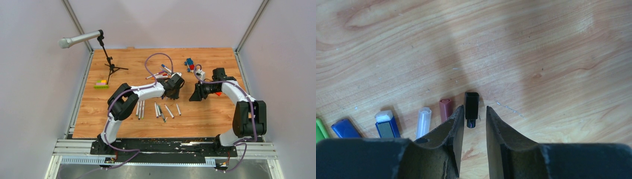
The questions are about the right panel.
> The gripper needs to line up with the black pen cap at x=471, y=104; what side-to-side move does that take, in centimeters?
0.3cm left.
